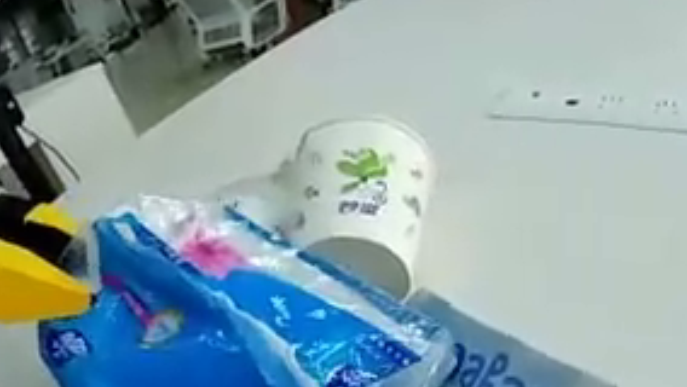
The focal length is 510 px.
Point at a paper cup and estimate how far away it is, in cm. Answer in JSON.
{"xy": [359, 170], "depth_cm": 22.3}
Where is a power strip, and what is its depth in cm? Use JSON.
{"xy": [521, 107], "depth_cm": 34.2}
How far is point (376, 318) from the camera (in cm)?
15.4
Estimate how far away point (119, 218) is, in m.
0.187
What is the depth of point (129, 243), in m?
0.181
